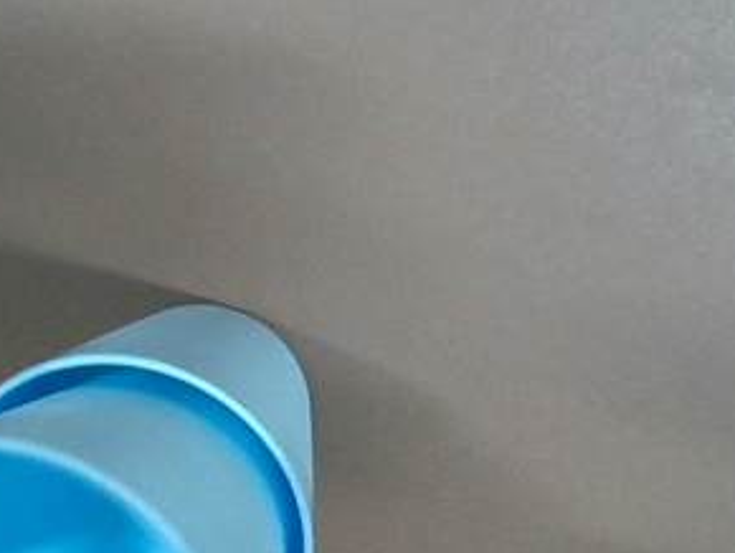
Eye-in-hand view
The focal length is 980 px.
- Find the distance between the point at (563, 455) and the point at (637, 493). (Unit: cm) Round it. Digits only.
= 2
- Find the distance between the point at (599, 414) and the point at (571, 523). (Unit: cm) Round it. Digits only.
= 3
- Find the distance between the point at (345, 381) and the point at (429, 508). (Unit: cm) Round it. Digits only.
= 4
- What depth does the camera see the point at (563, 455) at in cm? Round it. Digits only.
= 27
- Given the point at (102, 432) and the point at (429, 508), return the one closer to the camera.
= point at (102, 432)
